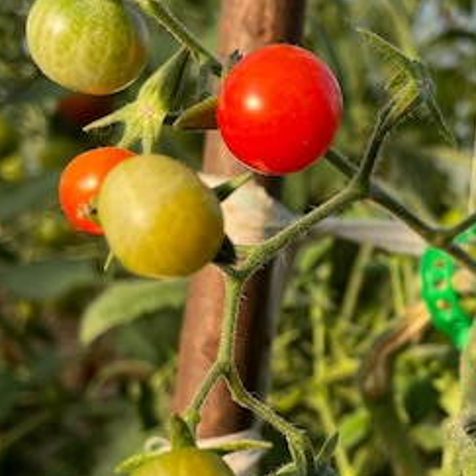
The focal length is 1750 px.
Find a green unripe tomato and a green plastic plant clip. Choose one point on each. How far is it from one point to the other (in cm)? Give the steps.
Green unripe tomato: pixel (159, 218), depth ~ 29.2 cm
Green plastic plant clip: pixel (447, 292), depth ~ 47.5 cm
Gap across the image ~ 5.4 cm
Depth gap = 47.5 - 29.2 = 18.3 cm
Total distance = sqrt(gap across the image**2 + depth gap**2) = sqrt(5.4**2 + 18.3**2) = 19.1 cm
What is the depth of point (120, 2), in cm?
32.6
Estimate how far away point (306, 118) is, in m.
0.323
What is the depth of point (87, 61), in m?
0.321
